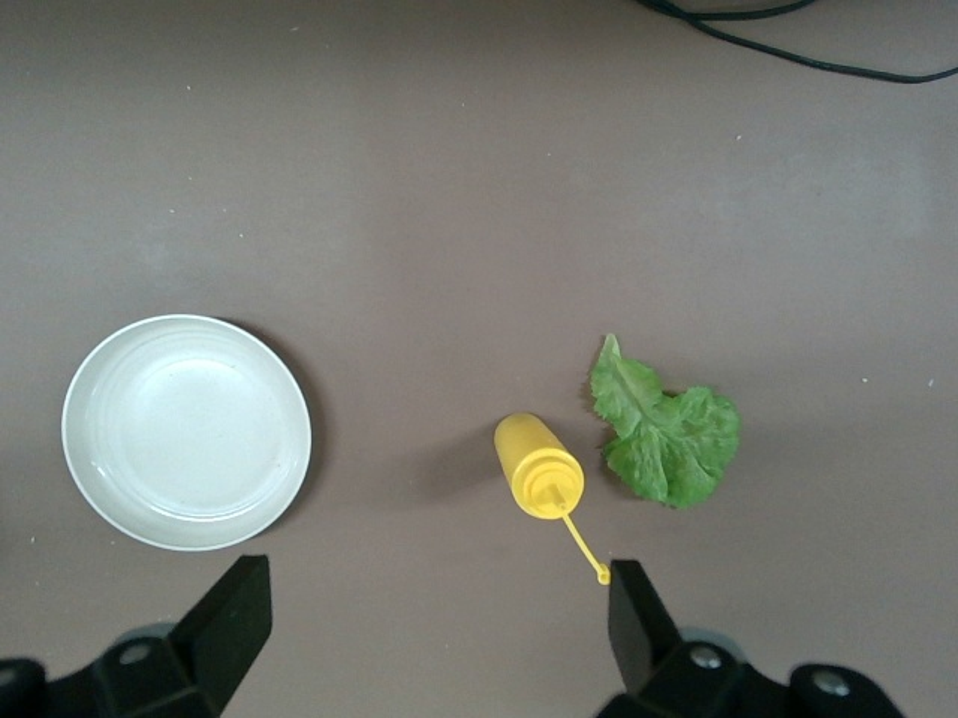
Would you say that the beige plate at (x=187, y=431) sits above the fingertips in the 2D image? yep
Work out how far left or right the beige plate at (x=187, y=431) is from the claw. left: 9.3 inches
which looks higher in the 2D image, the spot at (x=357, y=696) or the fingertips the fingertips
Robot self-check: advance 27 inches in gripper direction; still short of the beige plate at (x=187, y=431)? nope
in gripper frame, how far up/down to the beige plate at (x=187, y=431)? down: 1.5 inches
